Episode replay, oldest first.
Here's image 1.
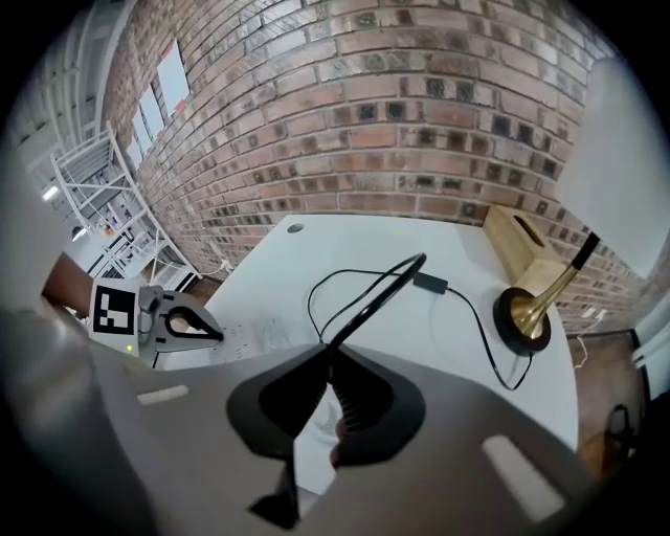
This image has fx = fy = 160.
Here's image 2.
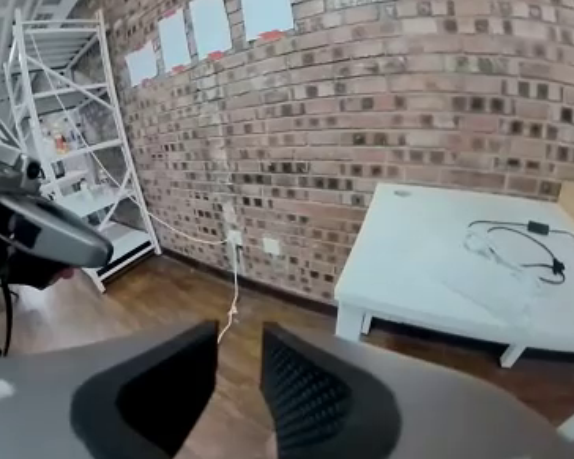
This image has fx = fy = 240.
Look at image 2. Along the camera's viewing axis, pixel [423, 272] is 43.9 centimeters out.
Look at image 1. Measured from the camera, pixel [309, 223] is 50.8 centimeters away.
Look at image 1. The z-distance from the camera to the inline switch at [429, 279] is 25.8 centimeters.
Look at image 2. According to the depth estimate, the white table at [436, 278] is 42.0 centimeters from the camera.
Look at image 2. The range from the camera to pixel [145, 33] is 94.5 centimeters.
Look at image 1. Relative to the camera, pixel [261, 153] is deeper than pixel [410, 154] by 10.4 centimeters.
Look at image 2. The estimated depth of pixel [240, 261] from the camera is 144.6 centimeters.
